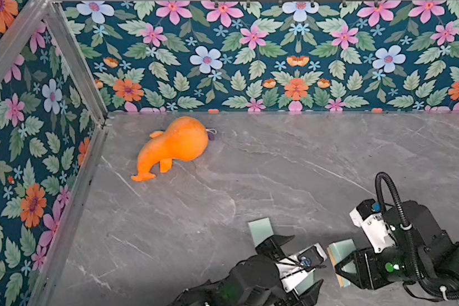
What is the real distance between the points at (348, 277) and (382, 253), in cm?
8.5
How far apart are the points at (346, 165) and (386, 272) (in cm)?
46.7
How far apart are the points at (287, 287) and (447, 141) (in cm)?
70.9
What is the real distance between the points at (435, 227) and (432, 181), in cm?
50.8
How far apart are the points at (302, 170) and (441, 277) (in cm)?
57.2
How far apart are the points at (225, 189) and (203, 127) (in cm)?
18.3
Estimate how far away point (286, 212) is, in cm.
102.4
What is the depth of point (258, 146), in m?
1.154
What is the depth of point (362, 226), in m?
0.721
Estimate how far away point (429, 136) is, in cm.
117.8
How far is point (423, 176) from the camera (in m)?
1.089
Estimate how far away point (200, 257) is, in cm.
94.6
